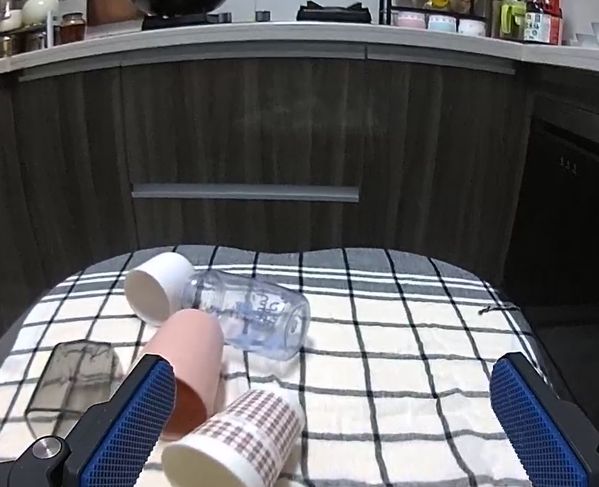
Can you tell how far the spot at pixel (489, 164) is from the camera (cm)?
98.2 centimetres

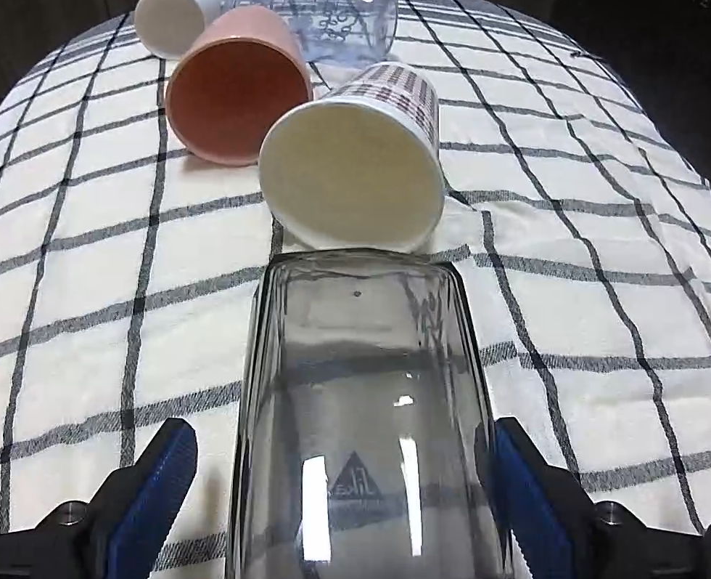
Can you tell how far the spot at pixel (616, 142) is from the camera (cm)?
28.4 centimetres

